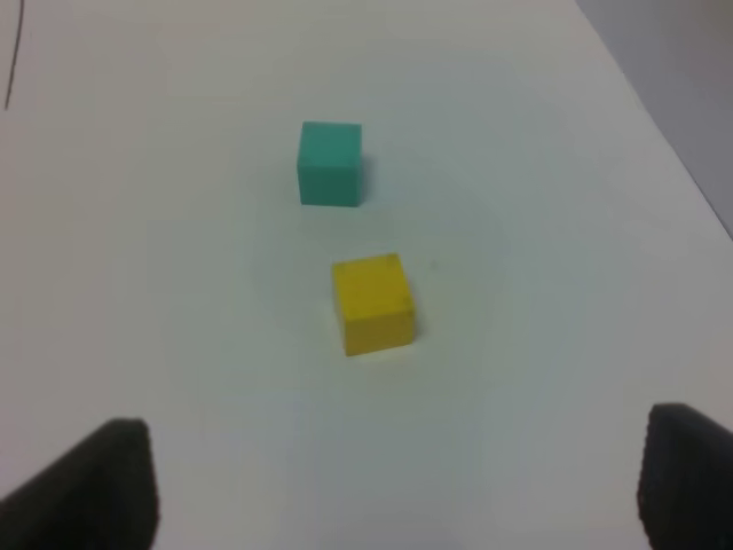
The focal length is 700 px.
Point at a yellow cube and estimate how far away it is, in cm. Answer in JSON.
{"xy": [373, 303], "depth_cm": 39.6}
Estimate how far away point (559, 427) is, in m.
0.391
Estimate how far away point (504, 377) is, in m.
0.411
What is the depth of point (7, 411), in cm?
39.2
